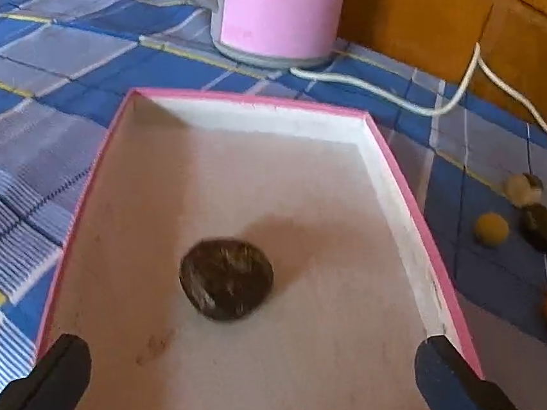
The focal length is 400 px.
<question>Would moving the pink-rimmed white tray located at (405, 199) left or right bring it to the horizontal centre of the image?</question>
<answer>Left</answer>
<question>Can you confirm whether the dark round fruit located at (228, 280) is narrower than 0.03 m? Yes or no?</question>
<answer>No</answer>
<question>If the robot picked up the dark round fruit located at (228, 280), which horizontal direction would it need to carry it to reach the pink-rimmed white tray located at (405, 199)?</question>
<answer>Right</answer>
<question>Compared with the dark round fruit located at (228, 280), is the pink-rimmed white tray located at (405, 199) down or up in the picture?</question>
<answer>Up</answer>
